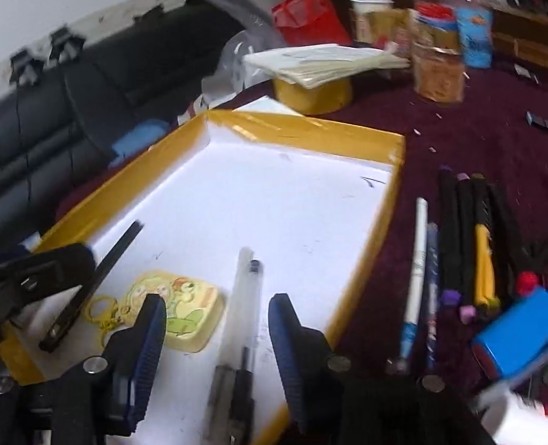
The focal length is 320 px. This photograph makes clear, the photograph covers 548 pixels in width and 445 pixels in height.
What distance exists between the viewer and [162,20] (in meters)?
1.09

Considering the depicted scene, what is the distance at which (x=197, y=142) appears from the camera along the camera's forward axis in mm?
352

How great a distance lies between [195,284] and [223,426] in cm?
9.1

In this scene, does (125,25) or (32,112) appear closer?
(32,112)

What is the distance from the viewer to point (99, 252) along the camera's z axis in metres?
0.25

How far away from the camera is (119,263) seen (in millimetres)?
241

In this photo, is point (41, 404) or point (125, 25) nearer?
point (41, 404)

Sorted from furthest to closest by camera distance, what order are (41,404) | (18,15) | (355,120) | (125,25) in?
(125,25) > (18,15) > (355,120) > (41,404)

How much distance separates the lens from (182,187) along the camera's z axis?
1.013ft

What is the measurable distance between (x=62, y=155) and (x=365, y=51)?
0.97 meters

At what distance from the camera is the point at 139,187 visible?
0.972 ft

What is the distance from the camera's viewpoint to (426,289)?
0.653 feet

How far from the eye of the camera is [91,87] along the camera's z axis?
0.93 metres

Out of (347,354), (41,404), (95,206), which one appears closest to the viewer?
(41,404)

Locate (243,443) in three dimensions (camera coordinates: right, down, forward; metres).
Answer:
(-0.011, 0.111, 0.134)

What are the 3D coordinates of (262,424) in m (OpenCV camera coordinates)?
(-0.001, 0.106, 0.146)

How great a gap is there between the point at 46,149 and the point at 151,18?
0.72 m

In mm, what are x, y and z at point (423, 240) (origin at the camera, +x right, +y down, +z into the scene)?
(114, 13, 226)

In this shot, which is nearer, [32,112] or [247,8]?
[32,112]

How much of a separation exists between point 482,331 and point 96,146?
113.4cm

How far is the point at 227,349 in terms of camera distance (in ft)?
0.59

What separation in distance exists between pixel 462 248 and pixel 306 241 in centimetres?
12.0

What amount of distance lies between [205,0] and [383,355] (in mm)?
1484
